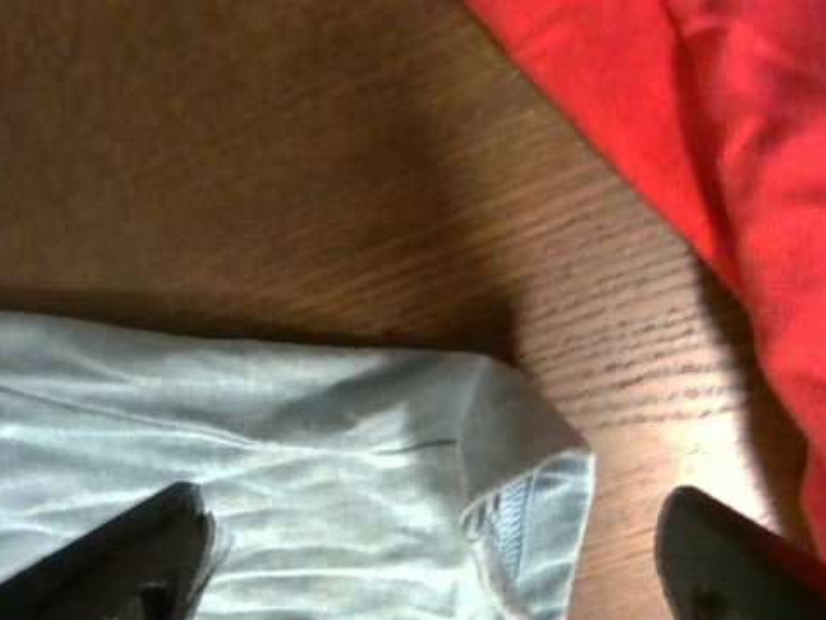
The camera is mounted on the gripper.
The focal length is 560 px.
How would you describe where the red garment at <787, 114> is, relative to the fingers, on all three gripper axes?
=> It needs 0.062 meters to the right, 0.062 meters up and 0.031 meters forward.
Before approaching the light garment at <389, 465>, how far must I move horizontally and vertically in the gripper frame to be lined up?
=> The alignment correction needed for the light garment at <389, 465> in the gripper's own frame is 0.011 meters to the left and 0.022 meters down.
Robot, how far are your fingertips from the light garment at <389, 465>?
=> I'd put it at 0.045 meters.
